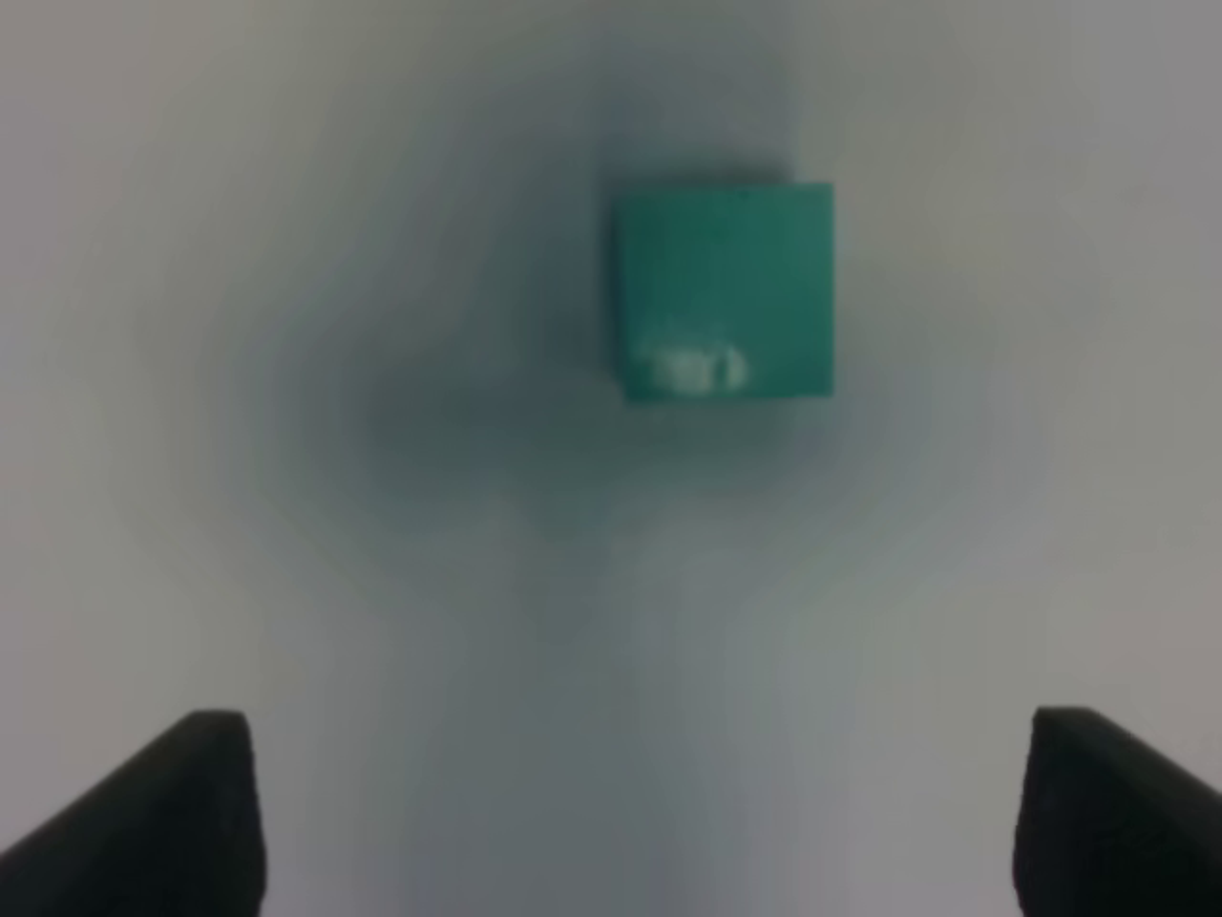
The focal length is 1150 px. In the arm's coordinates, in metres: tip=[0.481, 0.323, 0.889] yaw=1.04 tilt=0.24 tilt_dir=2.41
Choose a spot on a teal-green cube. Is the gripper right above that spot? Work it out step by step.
Teal-green cube: at (724, 291)
Where the gripper would land: (605, 495)
Offset right in the picture ≈ 0.022 m
Offset up in the picture ≈ 0.045 m
Picture right, in the arm's axes = (cos(yaw), sin(yaw)) = (cos(1.04), sin(1.04)) = (0.506, 0.862)
Picture up, in the arm's axes = (-sin(yaw), cos(yaw)) = (-0.862, 0.506)
Move = offset right × picture right + offset up × picture up = 0.022 × (0.506, 0.862) + 0.045 × (-0.862, 0.506) = (-0.028, 0.042) m
Target = tip + move = (0.481, 0.323) + (-0.028, 0.042) = (0.453, 0.365) m
Length of the move = √((-0.028)² + 0.042²) = 0.050 m
Lined up (within 0.02 m)? 0.050 ≥ 0.02, so no
